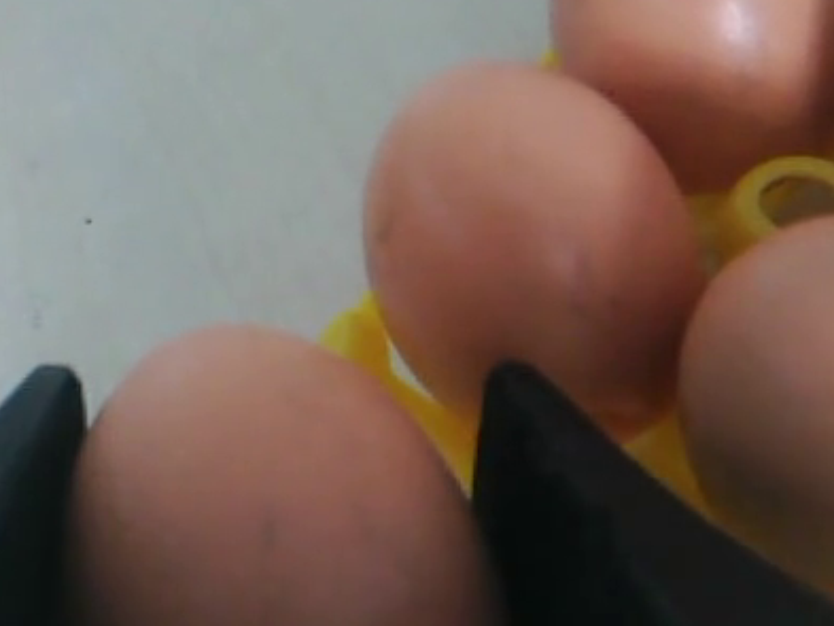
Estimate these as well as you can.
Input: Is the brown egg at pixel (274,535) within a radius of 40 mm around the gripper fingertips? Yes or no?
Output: Yes
